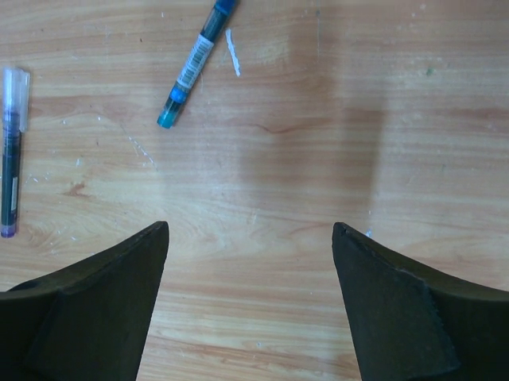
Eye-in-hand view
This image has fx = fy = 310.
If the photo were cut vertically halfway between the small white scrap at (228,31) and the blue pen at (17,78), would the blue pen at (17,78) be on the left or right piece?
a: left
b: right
a
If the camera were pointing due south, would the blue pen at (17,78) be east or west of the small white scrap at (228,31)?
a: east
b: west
a
